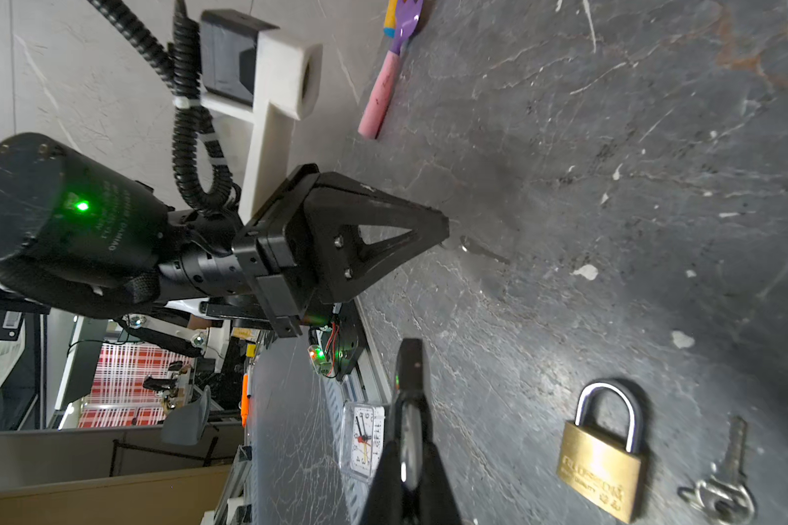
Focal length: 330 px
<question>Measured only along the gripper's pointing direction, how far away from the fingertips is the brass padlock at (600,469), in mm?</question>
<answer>34</answer>
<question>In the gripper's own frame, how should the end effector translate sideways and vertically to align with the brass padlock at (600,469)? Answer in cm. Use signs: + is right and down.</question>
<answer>(+8.9, +5.8)</answer>
